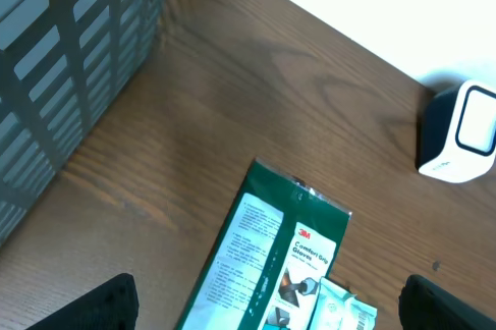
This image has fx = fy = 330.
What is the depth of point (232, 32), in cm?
42.5
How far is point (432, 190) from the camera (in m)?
0.48
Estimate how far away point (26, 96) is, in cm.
14.5
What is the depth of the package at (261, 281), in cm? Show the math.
Actual span ≈ 13.0 cm
Endpoints: (208, 257), (314, 306)
Span in the image = √((314 − 208)² + (306 − 257)²) = 117 px
Depth = focal length × actual span / span in the image = 330 × 13.0 / 117 = 36.7 cm
